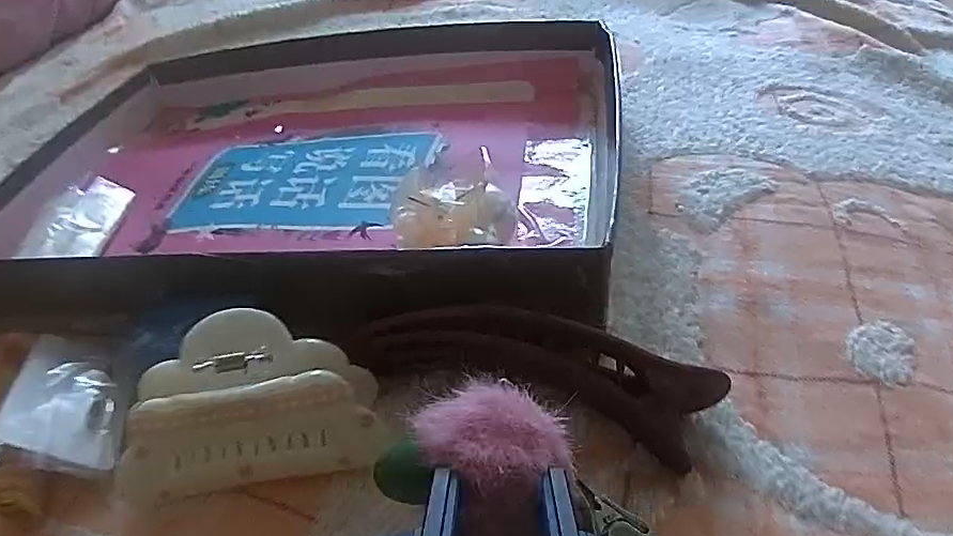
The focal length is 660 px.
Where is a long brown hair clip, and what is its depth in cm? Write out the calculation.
Position in the image: (558, 352)
Endpoints: (386, 318), (689, 417)
Size in the image = sqrt((689 - 386)^2 + (417 - 318)^2) = 319 px
Real size: about 9.0 cm
Depth = focal length * real size / size in the image = 660 * 9.0 / 319 = 18.6 cm
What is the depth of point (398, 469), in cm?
12.9
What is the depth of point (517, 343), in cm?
18.1
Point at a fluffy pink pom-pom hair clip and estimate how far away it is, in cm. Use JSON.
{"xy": [494, 432], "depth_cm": 12.3}
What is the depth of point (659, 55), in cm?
39.4
